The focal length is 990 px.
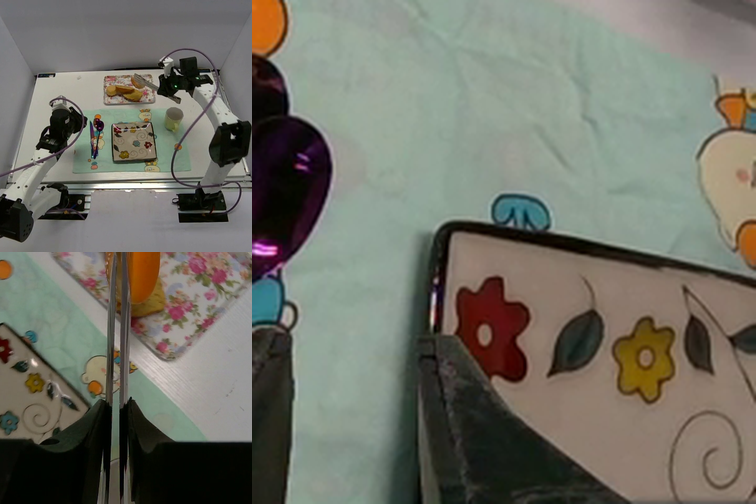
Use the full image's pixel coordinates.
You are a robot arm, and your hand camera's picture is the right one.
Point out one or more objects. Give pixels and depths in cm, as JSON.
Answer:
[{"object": "square plate", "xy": [686, 361], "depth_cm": 42.1}]

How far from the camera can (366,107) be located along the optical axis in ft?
1.15

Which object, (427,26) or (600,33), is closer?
(427,26)

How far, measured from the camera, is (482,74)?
15.13 inches

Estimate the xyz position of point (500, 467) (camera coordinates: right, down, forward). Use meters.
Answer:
(-0.001, 0.020, 0.093)

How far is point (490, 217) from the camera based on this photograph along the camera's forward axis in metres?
0.38

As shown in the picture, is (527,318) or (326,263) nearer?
(326,263)

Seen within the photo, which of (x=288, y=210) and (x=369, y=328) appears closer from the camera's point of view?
(x=288, y=210)

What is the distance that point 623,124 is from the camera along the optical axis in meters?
0.43

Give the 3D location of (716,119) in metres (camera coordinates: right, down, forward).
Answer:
(0.096, -0.060, 0.466)

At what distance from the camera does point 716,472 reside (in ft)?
1.40

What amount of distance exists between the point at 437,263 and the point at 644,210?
12.0cm

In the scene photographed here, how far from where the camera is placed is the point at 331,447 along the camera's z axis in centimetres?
32.8

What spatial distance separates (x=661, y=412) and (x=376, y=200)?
0.15m

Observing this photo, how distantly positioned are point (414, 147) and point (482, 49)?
5.3cm

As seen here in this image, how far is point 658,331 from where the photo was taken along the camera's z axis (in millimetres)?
411

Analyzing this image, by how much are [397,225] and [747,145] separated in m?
0.20

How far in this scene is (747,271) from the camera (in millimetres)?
466
